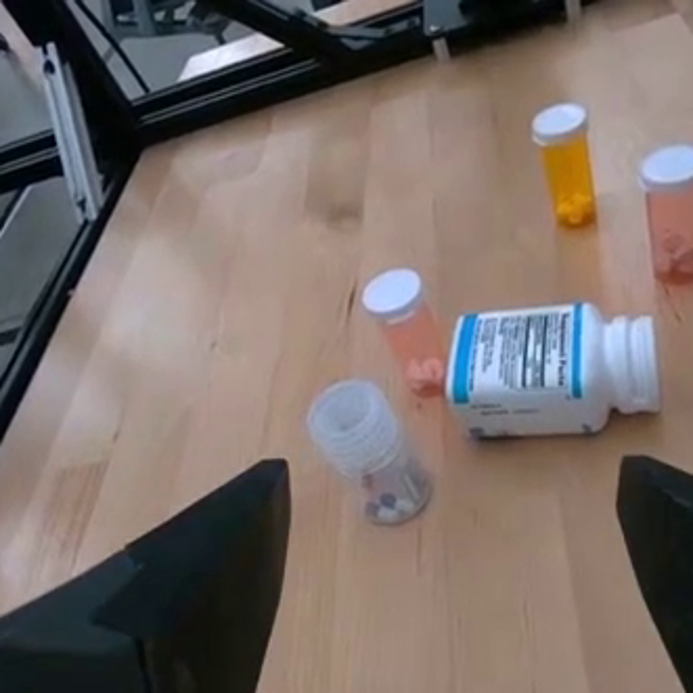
1. In the picture, would the blue label be moved right or left to get to the pink bottle?
1) right 2) left
2)
2. Would the fingertips go beyond being level with the blue label if the gripper moved 3 inches the way it points?
1) No 2) Yes
1)
